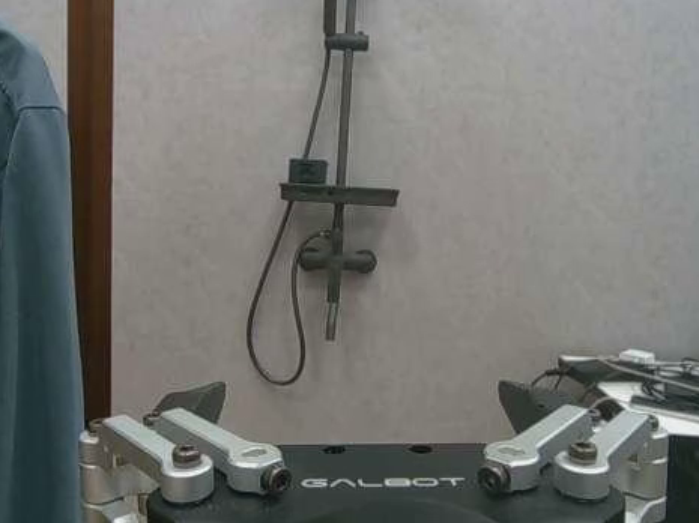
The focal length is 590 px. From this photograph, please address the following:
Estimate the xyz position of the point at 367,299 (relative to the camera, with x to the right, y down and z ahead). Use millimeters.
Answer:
(45, 99, 1526)

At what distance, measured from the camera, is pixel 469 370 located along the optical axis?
153.6cm

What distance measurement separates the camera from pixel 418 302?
152.3 centimetres

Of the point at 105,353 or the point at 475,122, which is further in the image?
the point at 475,122

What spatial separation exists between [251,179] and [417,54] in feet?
1.694

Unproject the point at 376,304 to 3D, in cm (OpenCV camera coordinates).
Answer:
(6.8, 11.1, 152.7)

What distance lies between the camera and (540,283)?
151.0 centimetres

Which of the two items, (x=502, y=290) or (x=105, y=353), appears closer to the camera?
(x=105, y=353)

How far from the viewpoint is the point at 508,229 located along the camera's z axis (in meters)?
1.499

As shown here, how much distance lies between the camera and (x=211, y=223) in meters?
1.518

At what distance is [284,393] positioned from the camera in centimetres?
155.7

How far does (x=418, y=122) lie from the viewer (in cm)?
148.0

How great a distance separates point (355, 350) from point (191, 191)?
59.0cm

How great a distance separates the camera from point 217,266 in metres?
1.528

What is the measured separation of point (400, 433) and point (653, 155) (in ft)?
3.104

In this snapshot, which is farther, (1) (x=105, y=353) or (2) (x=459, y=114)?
(2) (x=459, y=114)

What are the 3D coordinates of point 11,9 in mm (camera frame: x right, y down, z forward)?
(-860, -641, 1465)

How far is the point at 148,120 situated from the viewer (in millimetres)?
1498

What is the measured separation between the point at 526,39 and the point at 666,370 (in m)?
0.836

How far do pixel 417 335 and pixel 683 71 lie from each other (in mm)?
919

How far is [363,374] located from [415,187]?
1.648ft
